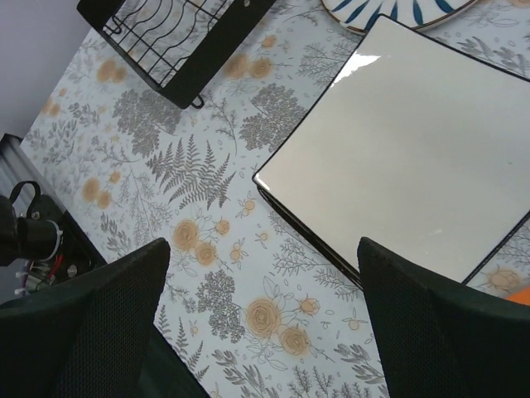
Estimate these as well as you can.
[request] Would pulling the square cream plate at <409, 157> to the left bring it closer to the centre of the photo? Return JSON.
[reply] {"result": "yes"}
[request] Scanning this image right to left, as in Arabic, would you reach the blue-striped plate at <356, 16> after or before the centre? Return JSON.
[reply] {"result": "before"}
